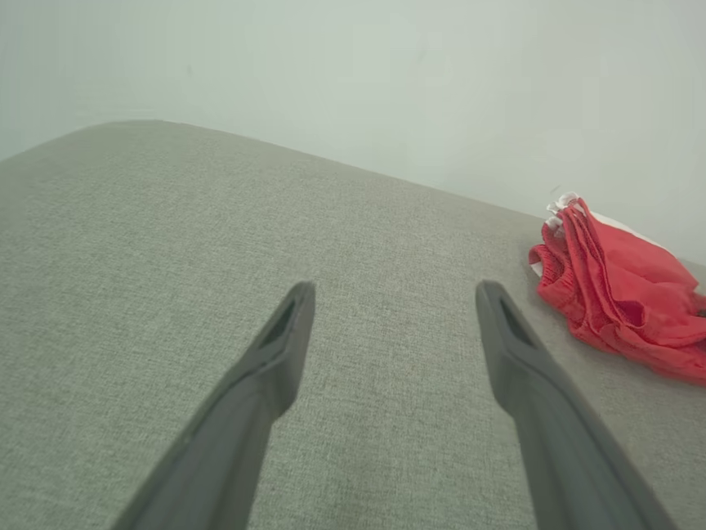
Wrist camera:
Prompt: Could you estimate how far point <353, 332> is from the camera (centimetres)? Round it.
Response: The camera is 24 centimetres from point <353, 332>.

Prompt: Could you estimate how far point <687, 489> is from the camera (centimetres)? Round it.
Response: The camera is 19 centimetres from point <687, 489>.

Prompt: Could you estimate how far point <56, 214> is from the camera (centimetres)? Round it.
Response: The camera is 29 centimetres from point <56, 214>.

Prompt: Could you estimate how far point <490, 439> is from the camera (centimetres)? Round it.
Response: The camera is 20 centimetres from point <490, 439>.

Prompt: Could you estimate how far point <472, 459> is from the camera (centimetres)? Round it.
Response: The camera is 19 centimetres from point <472, 459>.

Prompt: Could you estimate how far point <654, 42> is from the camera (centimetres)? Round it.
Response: The camera is 51 centimetres from point <654, 42>.

